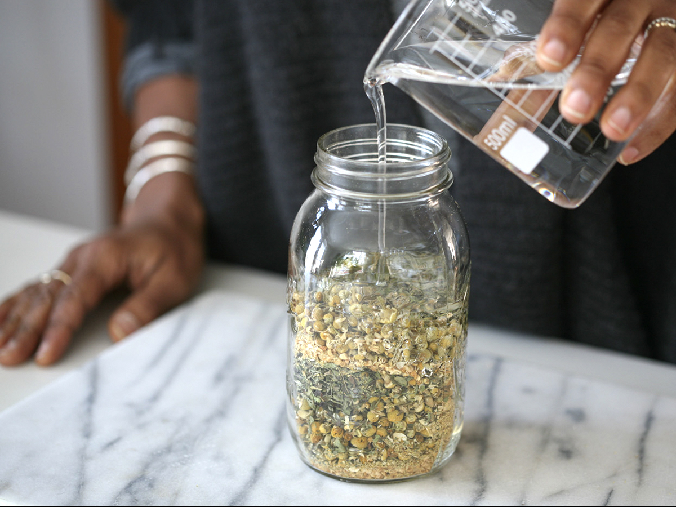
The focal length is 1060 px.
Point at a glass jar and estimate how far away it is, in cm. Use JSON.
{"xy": [378, 308], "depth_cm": 49.6}
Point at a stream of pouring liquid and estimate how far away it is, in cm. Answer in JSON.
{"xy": [382, 167], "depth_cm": 49.5}
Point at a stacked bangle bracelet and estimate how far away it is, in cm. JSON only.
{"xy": [159, 151], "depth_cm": 86.1}
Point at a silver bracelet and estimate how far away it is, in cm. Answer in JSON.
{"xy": [158, 152], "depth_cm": 86.1}
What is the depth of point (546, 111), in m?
0.482
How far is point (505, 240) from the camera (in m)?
0.711
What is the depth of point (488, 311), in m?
0.739
